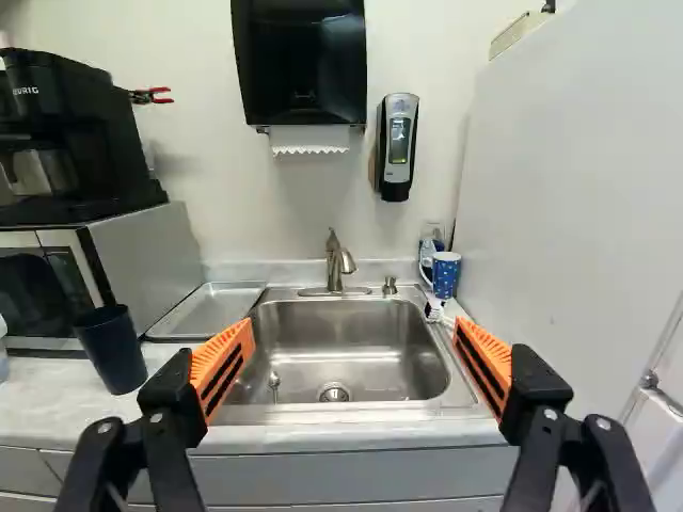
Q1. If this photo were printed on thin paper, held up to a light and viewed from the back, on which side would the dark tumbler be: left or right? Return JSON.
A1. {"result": "right"}

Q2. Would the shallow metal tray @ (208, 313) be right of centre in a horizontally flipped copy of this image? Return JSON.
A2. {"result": "yes"}

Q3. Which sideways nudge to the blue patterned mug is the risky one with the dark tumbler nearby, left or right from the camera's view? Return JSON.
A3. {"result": "left"}

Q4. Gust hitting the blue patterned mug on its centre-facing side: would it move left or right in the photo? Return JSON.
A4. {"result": "right"}

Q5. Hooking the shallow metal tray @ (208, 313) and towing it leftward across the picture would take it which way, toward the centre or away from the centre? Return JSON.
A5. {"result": "away from the centre"}

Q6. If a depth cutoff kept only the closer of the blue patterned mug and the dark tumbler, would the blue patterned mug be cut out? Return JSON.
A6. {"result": "yes"}

